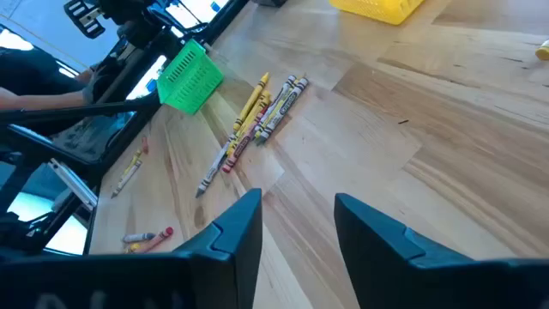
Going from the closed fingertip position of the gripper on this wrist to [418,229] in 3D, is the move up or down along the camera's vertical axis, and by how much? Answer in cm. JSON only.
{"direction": "down", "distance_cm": 2.5}

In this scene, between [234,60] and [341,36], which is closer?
[341,36]

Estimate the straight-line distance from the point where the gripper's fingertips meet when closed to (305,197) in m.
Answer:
0.122

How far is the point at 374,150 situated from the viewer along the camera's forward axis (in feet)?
0.686

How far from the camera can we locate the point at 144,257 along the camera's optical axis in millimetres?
36

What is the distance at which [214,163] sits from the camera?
342 mm

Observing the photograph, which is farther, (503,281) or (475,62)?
(475,62)

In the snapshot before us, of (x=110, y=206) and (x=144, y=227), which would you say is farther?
(x=110, y=206)

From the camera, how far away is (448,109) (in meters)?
0.187

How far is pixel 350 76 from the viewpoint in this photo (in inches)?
10.63

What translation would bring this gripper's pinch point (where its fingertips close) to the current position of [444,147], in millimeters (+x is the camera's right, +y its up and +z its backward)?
(95, 23, -66)

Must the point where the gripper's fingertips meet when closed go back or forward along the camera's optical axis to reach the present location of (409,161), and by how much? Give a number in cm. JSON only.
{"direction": "forward", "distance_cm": 7.7}

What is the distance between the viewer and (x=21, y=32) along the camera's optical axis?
1979 mm

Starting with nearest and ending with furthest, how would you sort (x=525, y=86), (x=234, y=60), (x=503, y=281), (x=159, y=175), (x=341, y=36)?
1. (x=503, y=281)
2. (x=525, y=86)
3. (x=341, y=36)
4. (x=159, y=175)
5. (x=234, y=60)

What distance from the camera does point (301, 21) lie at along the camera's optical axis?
0.407 metres

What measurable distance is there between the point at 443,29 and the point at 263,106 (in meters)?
0.197

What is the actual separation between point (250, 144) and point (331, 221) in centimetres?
15.3

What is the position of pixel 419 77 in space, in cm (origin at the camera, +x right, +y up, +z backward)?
(10.9, 6.0, -21.6)

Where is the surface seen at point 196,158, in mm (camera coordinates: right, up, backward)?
(-117, -5, -396)

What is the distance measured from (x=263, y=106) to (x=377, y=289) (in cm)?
28.7

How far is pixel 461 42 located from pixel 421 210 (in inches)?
5.34

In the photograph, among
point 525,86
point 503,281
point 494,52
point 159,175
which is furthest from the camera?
point 159,175

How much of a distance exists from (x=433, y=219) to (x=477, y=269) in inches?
5.17

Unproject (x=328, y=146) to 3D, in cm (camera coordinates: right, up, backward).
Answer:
(4.3, 0.7, -24.2)

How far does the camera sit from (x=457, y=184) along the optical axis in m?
0.160

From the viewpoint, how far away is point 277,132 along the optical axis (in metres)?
0.302

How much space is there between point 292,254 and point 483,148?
14.3 centimetres
